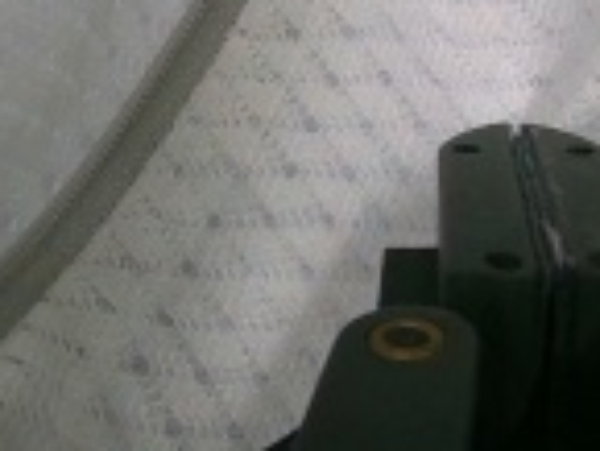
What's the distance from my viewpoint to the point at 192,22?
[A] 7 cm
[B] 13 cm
B
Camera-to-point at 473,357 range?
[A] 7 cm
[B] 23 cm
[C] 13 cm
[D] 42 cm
A
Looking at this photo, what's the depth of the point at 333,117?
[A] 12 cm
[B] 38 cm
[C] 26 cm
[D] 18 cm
A
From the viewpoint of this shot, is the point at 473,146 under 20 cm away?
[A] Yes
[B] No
A
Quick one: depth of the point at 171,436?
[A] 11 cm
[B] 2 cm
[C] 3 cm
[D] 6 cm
A
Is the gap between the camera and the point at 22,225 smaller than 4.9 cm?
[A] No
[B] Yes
A
